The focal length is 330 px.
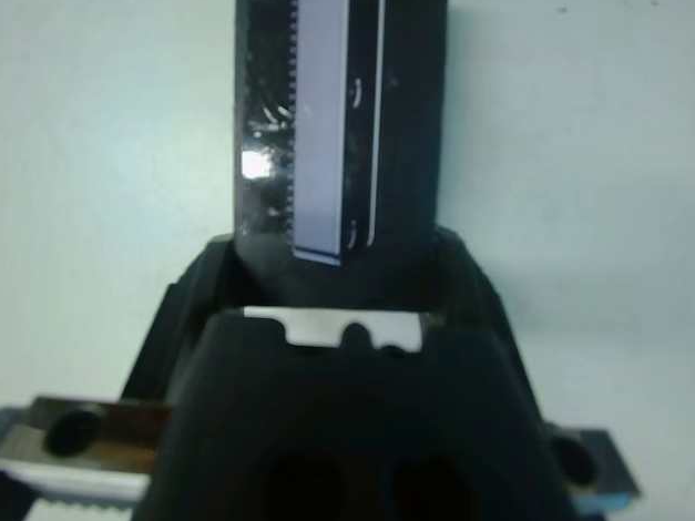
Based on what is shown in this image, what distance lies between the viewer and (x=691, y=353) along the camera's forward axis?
136mm

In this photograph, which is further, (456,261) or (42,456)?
(456,261)

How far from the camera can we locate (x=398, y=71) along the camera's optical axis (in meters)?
0.09

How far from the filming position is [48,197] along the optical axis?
0.463 feet

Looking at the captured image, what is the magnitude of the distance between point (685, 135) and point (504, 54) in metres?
0.08

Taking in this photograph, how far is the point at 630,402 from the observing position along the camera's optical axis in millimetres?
139

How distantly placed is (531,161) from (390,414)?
0.12m

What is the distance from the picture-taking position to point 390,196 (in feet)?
0.31

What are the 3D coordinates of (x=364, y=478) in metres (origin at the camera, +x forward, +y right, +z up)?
(0.039, 0.002, -0.026)

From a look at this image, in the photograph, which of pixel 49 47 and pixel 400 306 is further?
pixel 49 47

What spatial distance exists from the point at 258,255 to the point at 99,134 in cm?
10.7

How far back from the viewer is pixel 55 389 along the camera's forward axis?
14.8 cm

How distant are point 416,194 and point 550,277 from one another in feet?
0.26

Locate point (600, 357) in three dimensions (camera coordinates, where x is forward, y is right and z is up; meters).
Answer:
(0.138, 0.104, -0.040)

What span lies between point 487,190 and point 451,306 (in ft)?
0.24

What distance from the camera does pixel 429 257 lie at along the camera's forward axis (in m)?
0.10

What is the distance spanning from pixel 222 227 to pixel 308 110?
0.07 meters

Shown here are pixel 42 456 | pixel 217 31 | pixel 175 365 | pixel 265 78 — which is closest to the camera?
pixel 42 456

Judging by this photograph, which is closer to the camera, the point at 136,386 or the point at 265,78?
the point at 136,386

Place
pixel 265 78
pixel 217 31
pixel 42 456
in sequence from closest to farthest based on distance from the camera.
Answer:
pixel 42 456 < pixel 265 78 < pixel 217 31

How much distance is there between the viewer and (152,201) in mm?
139

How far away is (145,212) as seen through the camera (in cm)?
14.0

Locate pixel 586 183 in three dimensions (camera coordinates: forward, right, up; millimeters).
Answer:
(132, 94, 30)
